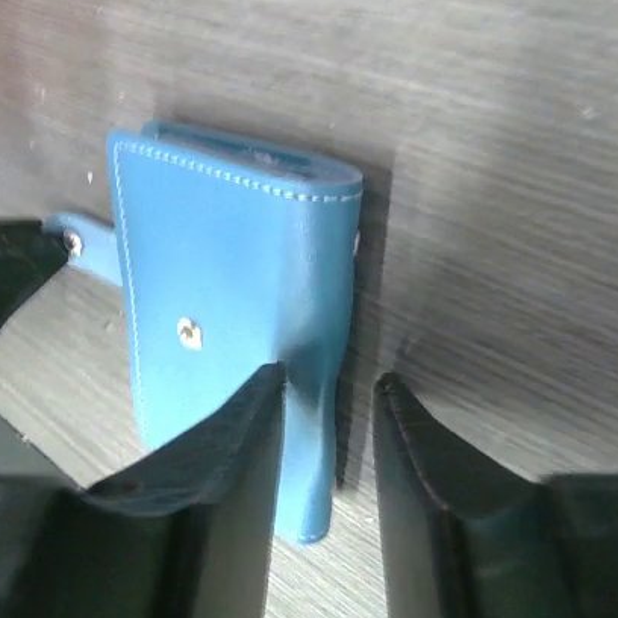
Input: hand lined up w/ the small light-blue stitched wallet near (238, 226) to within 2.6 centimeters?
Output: No
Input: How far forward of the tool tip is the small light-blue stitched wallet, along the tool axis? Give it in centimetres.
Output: 2
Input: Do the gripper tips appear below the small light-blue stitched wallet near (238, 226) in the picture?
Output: Yes
